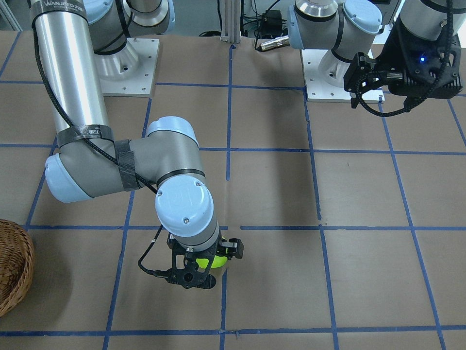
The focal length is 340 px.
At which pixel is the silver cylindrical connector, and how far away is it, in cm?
(278, 42), 117.3 cm
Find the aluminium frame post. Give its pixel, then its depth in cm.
(230, 9), 108.9 cm
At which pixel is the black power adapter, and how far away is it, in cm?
(272, 19), 222.9 cm
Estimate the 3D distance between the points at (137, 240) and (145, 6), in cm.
56.2
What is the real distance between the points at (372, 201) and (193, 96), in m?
0.618
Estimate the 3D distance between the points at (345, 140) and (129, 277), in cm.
69.2
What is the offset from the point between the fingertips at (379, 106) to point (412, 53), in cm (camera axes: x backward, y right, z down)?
16.3, -1.9, -3.1
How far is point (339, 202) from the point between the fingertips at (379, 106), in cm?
37.0
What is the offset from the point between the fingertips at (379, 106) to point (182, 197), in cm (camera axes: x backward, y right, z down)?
12.8, -31.3, 15.0
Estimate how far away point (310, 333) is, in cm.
74.1
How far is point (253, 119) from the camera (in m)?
1.032
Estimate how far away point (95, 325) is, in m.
0.728
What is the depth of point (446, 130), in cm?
104.2
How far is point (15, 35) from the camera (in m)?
1.159
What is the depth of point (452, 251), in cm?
85.3
